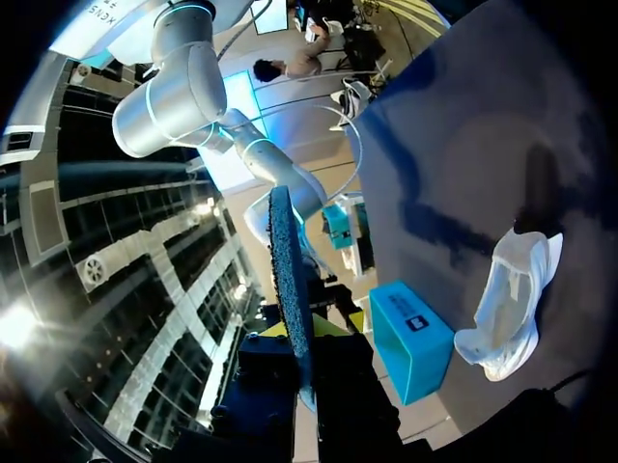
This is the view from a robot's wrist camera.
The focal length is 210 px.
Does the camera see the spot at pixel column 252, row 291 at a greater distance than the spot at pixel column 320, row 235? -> yes
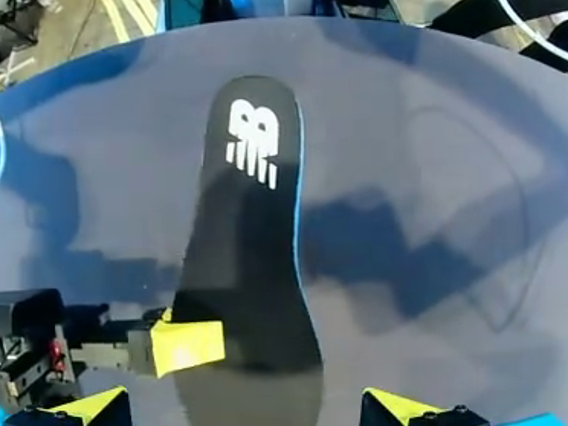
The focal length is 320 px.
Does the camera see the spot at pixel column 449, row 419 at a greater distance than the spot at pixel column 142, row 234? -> no
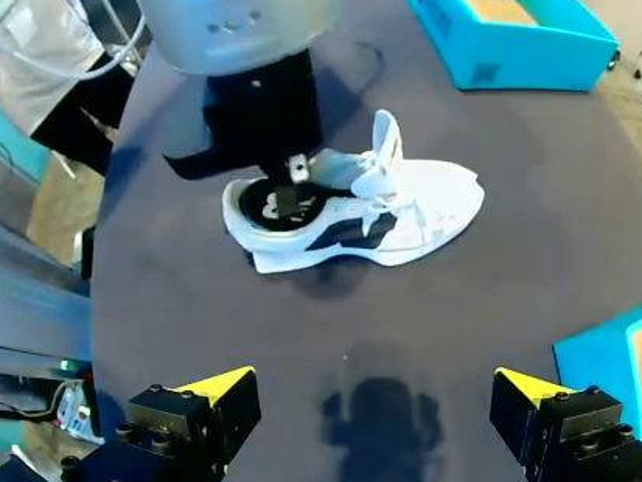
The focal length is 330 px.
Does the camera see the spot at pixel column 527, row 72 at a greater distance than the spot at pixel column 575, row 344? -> yes
